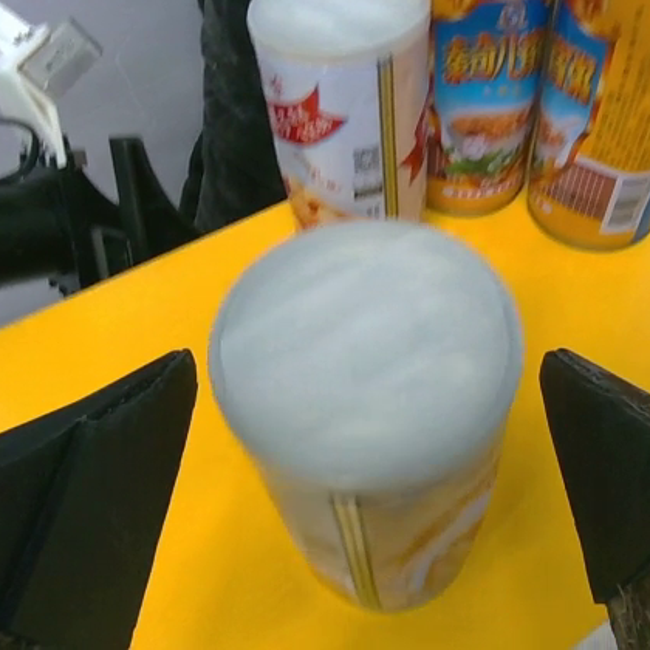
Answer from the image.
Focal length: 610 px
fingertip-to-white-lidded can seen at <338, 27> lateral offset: 1.1 centimetres left.
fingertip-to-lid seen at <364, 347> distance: 2.7 centimetres.
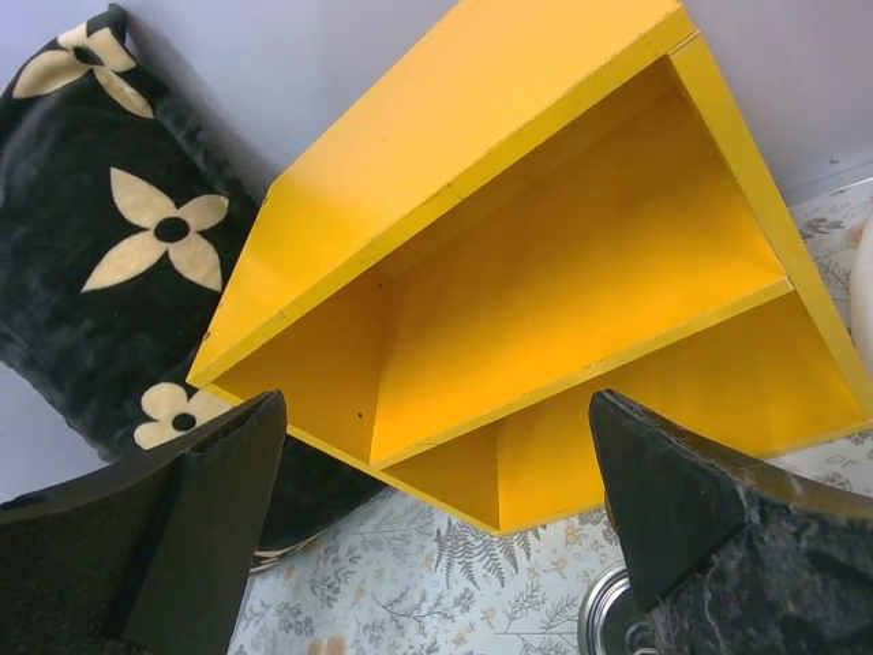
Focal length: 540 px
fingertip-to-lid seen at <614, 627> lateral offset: 10.5 centimetres right.
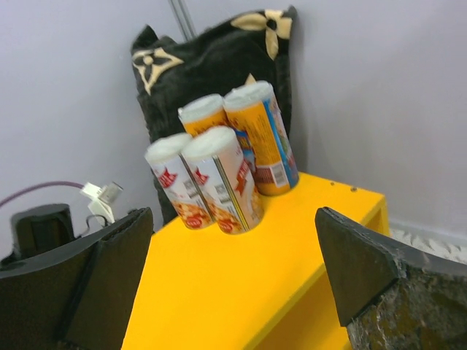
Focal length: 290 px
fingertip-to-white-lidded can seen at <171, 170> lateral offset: 8.0 centimetres left.
